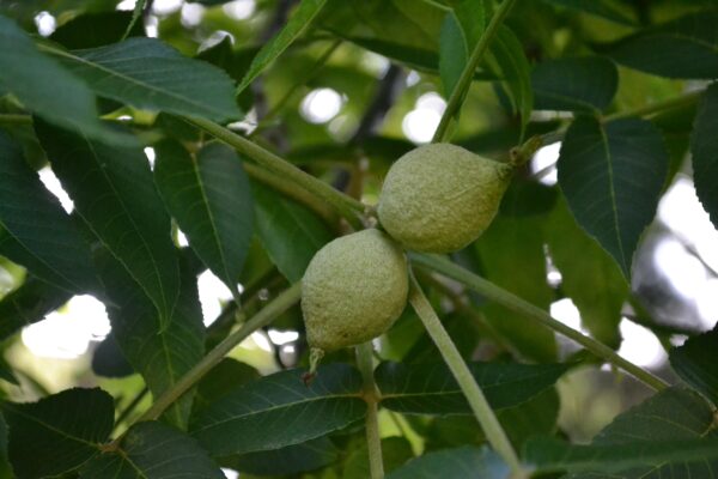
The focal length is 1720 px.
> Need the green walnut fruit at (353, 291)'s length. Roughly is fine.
0.05 meters.
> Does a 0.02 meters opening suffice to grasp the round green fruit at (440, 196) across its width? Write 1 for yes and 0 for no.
0
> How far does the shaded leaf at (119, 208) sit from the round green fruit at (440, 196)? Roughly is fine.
Looks like 0.11 meters.
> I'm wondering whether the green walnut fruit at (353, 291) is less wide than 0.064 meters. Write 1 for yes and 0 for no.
1
